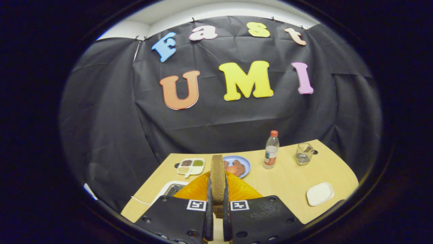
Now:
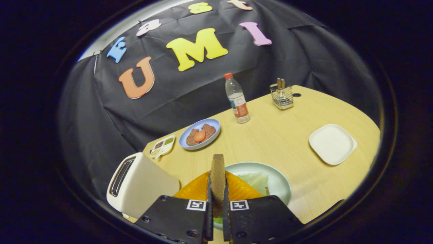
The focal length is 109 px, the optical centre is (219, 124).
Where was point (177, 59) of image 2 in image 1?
[226, 86]
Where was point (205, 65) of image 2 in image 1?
[249, 101]
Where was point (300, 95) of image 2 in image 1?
[317, 152]
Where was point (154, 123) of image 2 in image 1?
[183, 139]
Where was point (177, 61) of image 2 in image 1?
[224, 89]
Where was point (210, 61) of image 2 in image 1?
[255, 99]
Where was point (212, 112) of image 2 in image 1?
[242, 148]
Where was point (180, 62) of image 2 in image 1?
[227, 90]
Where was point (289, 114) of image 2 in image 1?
[303, 169]
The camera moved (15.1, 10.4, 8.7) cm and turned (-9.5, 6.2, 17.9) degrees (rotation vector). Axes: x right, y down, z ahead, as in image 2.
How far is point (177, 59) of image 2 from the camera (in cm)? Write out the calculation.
In image 1: (226, 86)
Lens distortion: too large to triangulate
Depth by eye: about 55.8 cm
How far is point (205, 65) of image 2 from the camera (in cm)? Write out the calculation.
In image 1: (249, 101)
Lens distortion: too large to triangulate
Depth by eye: about 60.4 cm
